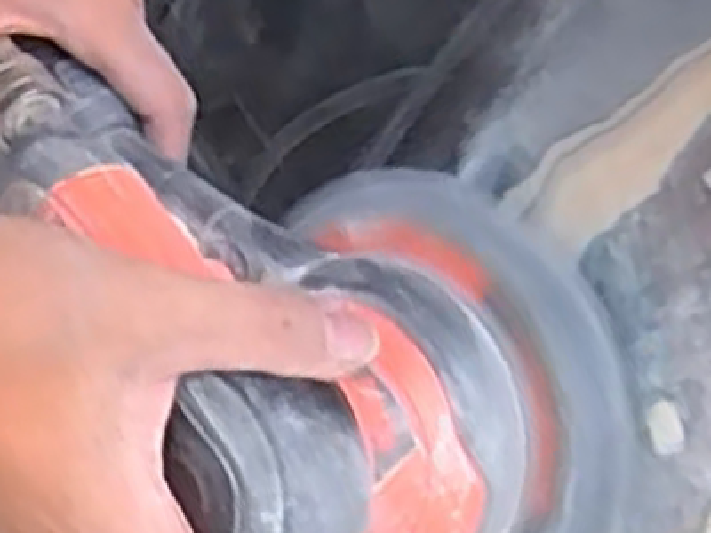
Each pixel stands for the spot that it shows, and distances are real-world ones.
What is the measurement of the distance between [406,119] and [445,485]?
14.5cm

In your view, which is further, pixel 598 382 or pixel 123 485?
pixel 598 382

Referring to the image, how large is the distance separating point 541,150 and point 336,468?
129 mm

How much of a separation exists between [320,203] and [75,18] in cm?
9.6

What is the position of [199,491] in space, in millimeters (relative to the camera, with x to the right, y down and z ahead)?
(-39, 56, 323)

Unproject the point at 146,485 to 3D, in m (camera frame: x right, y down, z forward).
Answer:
(-0.051, 0.053, 0.317)

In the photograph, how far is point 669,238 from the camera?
0.361 m

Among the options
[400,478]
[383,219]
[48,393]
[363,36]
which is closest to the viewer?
[48,393]

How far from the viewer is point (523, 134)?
40.5 centimetres

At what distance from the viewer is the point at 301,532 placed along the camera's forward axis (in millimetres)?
321

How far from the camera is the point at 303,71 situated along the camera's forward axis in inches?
19.75

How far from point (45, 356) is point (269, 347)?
54mm

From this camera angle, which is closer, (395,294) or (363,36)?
(395,294)

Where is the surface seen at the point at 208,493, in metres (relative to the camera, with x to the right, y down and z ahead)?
(-0.036, 0.056, 0.323)

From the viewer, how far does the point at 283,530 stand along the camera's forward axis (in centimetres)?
32.0

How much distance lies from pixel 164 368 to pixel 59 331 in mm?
27

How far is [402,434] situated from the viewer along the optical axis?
0.354m

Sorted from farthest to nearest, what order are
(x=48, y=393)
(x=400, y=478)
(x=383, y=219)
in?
1. (x=383, y=219)
2. (x=400, y=478)
3. (x=48, y=393)

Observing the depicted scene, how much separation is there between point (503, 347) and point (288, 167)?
0.153m

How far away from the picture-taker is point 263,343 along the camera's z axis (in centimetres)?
31.9

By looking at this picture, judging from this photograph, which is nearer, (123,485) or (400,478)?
(123,485)

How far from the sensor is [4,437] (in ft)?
1.005

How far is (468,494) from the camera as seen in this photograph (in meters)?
0.355
